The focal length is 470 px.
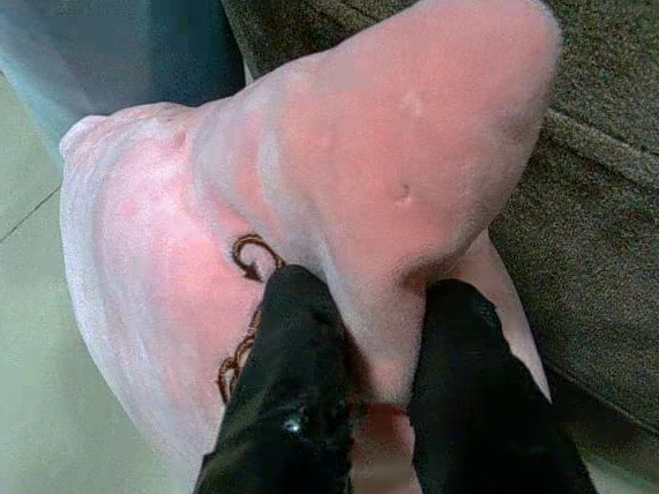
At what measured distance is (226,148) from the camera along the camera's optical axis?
3.90 inches

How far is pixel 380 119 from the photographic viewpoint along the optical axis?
6.3cm

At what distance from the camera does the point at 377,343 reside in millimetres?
71

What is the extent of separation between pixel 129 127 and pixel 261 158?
13.0cm

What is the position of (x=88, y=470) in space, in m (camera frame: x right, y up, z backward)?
(-0.222, -0.206, -0.429)

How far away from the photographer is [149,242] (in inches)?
5.05

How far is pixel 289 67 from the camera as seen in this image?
0.268 ft

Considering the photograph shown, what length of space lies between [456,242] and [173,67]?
0.24 m

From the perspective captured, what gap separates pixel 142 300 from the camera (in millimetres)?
132

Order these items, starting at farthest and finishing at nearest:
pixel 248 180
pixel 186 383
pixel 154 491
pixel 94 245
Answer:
1. pixel 154 491
2. pixel 94 245
3. pixel 186 383
4. pixel 248 180

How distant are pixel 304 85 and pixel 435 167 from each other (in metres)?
0.03

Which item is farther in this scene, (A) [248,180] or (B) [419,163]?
(A) [248,180]

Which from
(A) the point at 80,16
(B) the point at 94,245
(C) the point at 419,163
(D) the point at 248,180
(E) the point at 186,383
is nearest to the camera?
(C) the point at 419,163

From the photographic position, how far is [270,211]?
85 millimetres

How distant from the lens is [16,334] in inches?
20.11

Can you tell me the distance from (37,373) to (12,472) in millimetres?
92

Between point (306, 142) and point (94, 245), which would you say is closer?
point (306, 142)

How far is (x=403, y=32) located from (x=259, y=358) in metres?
0.05

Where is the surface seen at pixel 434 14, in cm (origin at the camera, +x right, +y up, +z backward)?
(1.4, 3.1, -6.3)

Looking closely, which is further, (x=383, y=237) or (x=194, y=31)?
(x=194, y=31)

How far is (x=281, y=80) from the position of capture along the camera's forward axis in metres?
0.08

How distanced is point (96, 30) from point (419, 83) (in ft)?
0.72

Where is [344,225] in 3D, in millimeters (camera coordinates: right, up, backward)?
(2, 3, -67)
